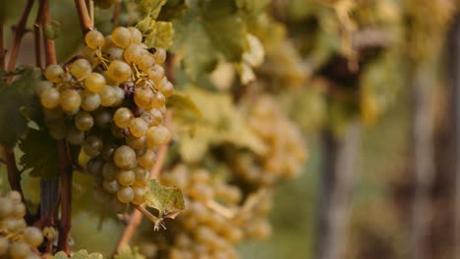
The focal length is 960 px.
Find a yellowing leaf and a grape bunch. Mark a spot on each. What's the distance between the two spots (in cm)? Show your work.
Yellowing leaf: pixel (164, 199), depth ≈ 67.0 cm
Grape bunch: pixel (111, 109), depth ≈ 65.0 cm
Offset in the image plane ≈ 7.2 cm
Depth offset = 67.0 - 65.0 = 2.0 cm
Straight-line distance = √(offset in the image plane² + depth offset²) = √(7.2² + 2.0²) = 7.5 cm
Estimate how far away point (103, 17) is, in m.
0.784
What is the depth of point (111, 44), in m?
0.657
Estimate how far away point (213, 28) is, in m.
0.834
